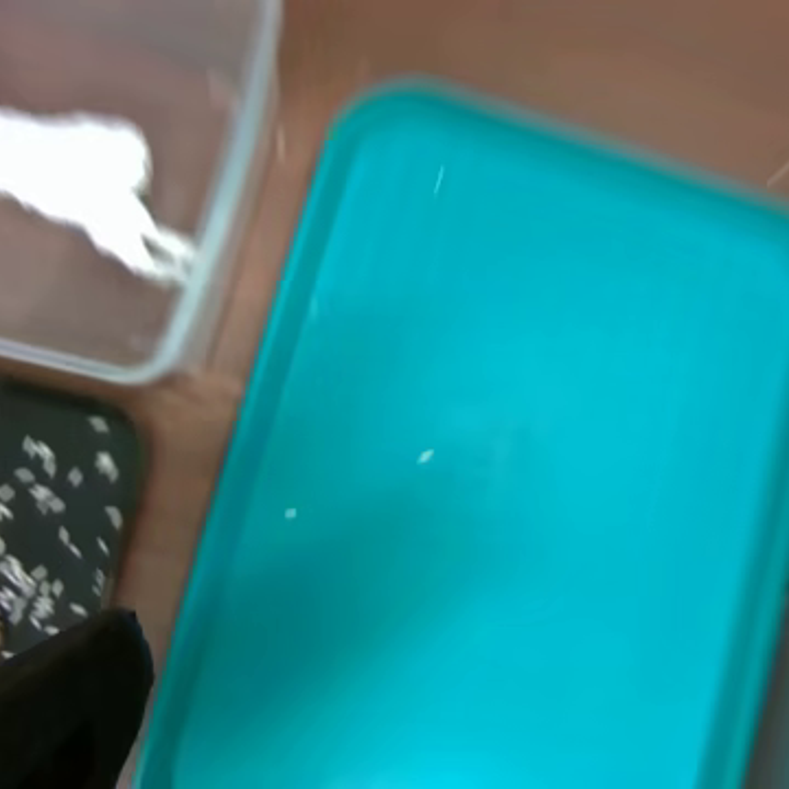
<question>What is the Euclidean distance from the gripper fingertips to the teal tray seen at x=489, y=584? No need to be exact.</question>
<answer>About 12 in straight-line.</answer>
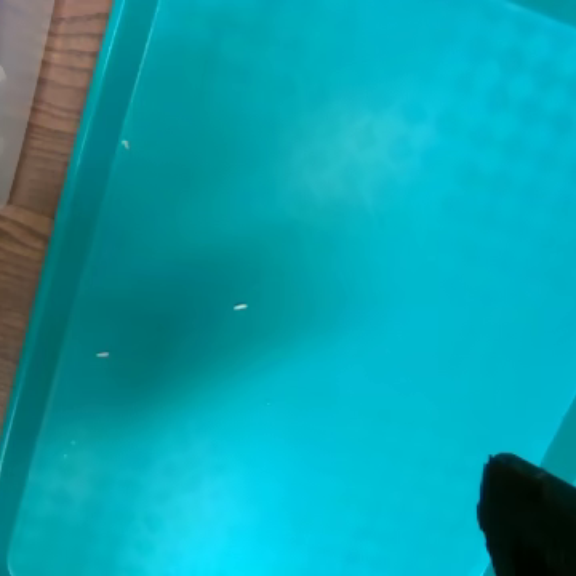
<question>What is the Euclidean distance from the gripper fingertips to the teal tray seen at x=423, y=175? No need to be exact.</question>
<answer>About 8 in straight-line.</answer>
